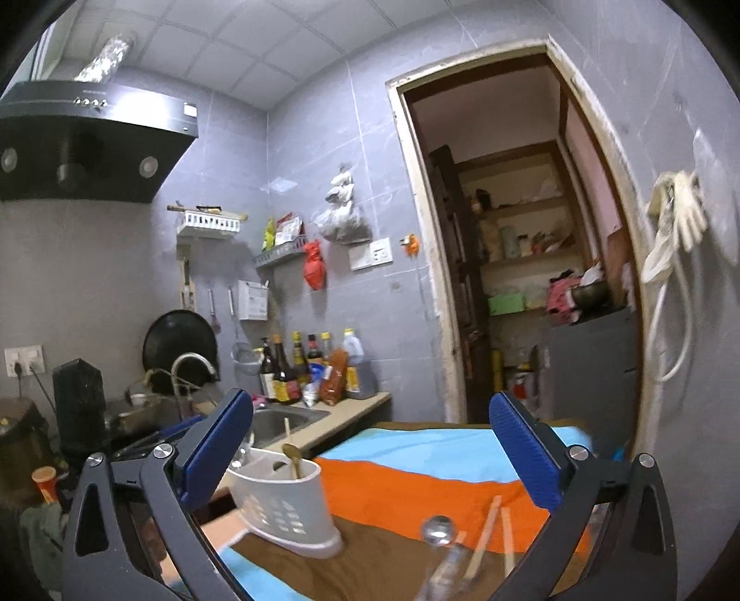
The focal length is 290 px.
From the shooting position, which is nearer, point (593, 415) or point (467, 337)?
point (593, 415)

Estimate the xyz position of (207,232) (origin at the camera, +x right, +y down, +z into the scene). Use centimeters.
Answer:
(-63.0, -26.7, 95.2)

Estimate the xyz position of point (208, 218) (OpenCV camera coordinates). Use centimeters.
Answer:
(-60.1, -30.9, 90.9)

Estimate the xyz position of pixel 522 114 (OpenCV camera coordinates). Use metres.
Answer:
(1.191, -1.464, 1.629)

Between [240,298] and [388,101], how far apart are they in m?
1.02

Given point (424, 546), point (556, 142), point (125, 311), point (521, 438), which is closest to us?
point (521, 438)

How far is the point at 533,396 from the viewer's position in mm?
1527

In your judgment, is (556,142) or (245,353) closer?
(245,353)

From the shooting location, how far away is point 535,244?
182.1cm

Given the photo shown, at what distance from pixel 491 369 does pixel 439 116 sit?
1.84 m

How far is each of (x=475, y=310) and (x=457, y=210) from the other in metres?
0.62

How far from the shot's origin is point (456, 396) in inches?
34.78

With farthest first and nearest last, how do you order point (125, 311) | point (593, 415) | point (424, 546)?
point (593, 415)
point (125, 311)
point (424, 546)

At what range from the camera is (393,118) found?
3.124 feet

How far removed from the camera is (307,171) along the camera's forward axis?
1.18m

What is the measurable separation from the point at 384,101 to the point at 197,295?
3.539 ft

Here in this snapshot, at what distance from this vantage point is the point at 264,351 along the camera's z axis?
107.0cm

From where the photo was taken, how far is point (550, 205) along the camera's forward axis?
5.730 feet

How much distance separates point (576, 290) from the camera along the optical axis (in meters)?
1.09

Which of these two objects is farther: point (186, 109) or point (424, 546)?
point (186, 109)

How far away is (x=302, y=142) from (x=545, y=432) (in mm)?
1438

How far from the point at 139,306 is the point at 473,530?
1084 mm

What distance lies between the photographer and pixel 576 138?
1176mm
